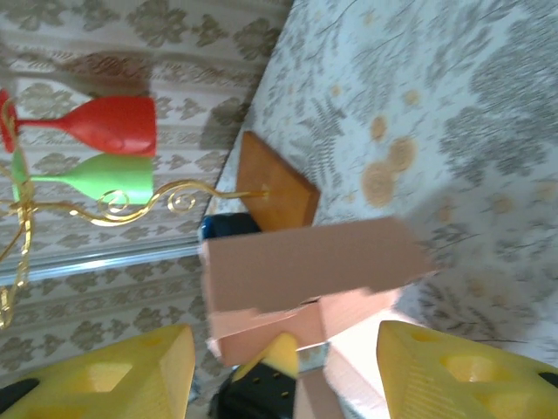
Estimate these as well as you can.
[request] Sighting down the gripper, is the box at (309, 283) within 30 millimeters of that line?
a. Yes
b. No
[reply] a
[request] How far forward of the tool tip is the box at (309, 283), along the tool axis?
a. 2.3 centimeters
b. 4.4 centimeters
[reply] b
